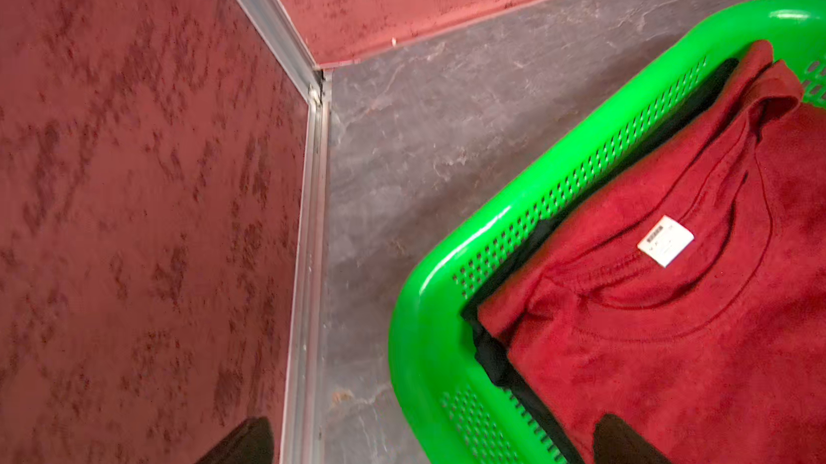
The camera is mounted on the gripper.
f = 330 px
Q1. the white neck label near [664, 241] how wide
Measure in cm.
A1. About 2.8 centimetres across.

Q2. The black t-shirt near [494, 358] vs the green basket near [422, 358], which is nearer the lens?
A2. The green basket, I think.

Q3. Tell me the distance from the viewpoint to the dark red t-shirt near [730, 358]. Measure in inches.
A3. I'd estimate 7.8 inches.

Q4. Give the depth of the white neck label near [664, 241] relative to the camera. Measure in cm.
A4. Around 22.0 centimetres.

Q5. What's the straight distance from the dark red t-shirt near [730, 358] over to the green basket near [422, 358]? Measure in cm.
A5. Straight line: 18.3 centimetres.

